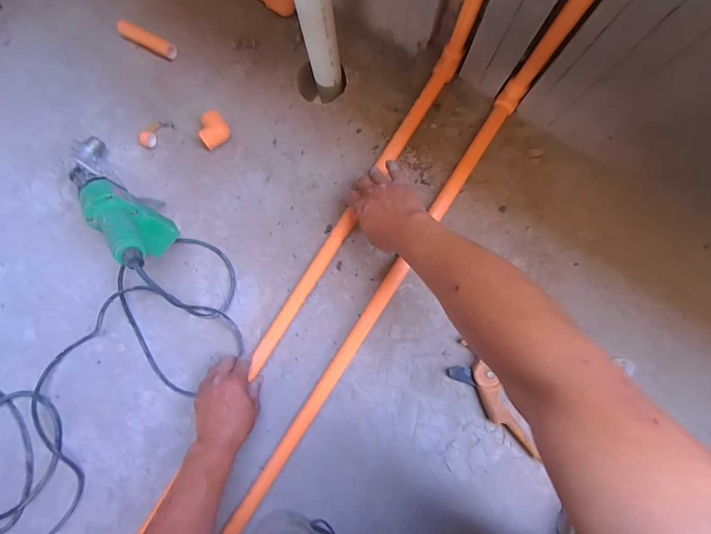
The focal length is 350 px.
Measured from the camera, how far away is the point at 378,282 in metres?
0.594

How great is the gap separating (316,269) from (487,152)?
0.354 metres

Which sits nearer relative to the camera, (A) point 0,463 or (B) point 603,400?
(B) point 603,400

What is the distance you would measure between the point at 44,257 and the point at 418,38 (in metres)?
0.769

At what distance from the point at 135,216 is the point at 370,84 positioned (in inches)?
17.37

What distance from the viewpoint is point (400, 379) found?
1.885ft

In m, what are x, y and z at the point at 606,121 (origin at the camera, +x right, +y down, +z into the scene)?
(0.367, -0.213, 0.507)

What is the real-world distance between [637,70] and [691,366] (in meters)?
0.467

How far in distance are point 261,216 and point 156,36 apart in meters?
0.383

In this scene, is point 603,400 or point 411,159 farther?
point 411,159

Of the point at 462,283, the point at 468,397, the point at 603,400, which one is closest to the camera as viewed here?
the point at 603,400

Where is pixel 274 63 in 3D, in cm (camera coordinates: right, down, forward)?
(-14.6, -36.7, 62.5)

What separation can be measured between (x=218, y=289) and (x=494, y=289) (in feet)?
1.554

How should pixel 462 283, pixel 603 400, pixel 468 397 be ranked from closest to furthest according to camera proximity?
pixel 603 400
pixel 462 283
pixel 468 397

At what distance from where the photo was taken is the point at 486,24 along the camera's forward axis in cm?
47.4

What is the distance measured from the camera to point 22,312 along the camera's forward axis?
0.626 meters

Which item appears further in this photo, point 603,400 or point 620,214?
point 620,214

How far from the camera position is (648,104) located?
0.452 metres

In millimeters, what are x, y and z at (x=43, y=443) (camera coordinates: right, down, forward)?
(-546, 308, 606)

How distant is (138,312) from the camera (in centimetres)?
60.1

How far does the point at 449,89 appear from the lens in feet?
1.967

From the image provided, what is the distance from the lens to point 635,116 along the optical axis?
0.476 metres

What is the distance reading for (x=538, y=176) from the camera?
22.99 inches
